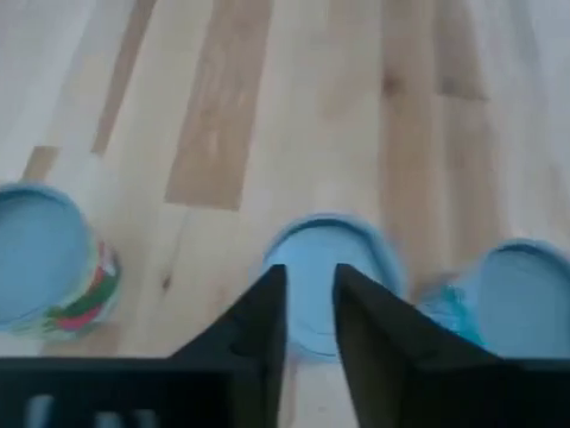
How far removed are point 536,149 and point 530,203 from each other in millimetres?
45

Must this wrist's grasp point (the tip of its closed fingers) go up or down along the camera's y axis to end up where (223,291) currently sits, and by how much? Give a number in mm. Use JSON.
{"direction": "down", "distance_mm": 23}

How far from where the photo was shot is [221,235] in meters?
0.22

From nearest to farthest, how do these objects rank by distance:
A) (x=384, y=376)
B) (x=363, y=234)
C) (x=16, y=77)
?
1. (x=384, y=376)
2. (x=363, y=234)
3. (x=16, y=77)

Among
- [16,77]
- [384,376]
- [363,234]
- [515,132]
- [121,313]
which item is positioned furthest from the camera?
[515,132]

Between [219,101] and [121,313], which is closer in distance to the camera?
[121,313]

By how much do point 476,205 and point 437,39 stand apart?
13.9 centimetres

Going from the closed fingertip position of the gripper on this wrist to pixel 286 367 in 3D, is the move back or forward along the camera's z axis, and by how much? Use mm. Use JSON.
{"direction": "forward", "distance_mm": 87}

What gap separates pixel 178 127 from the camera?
0.24m

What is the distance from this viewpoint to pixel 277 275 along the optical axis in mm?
95

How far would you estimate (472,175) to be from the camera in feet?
0.84

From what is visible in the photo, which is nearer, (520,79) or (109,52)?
(109,52)

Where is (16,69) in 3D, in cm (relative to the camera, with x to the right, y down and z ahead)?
(-17.8, -9.5, 24.8)

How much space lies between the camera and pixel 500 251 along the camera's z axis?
17.4 cm

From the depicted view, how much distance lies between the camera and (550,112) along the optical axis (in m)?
0.28

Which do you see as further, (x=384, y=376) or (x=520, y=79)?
(x=520, y=79)

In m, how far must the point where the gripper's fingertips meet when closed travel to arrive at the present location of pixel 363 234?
0.07

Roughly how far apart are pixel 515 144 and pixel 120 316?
0.28m

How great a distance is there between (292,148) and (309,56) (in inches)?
3.12

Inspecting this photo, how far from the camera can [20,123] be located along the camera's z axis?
0.768 feet

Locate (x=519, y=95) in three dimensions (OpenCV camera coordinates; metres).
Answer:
(0.172, -0.087, 0.287)

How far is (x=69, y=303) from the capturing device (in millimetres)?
155

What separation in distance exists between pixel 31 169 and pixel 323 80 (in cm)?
19.6

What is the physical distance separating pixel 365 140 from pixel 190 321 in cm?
15.7

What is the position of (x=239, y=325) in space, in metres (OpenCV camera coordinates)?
(-0.008, 0.020, 0.068)

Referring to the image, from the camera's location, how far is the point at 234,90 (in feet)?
0.86

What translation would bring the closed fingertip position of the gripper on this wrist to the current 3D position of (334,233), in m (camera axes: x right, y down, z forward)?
(0.014, -0.011, 0.065)
